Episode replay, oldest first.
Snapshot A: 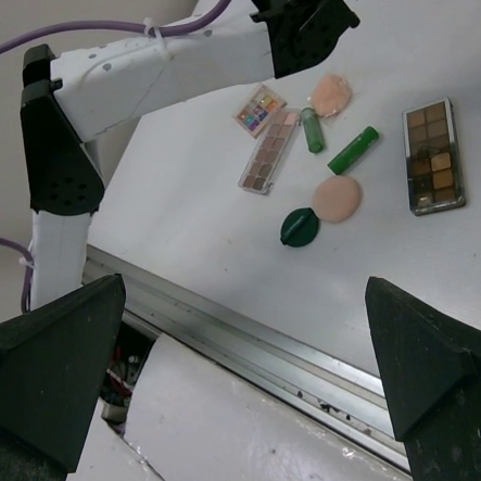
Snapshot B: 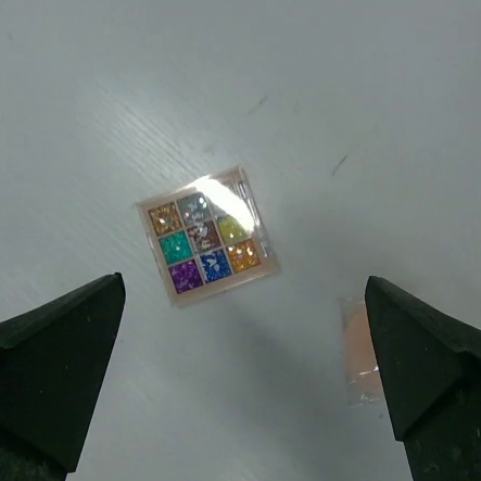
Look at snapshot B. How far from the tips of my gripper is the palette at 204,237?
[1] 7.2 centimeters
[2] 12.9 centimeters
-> 2
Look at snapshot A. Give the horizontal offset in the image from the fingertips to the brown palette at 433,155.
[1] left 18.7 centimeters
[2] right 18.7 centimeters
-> 2
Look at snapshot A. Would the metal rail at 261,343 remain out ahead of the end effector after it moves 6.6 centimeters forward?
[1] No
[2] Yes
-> 2
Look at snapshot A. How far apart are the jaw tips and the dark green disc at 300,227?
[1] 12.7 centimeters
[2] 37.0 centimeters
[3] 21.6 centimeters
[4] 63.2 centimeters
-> 2
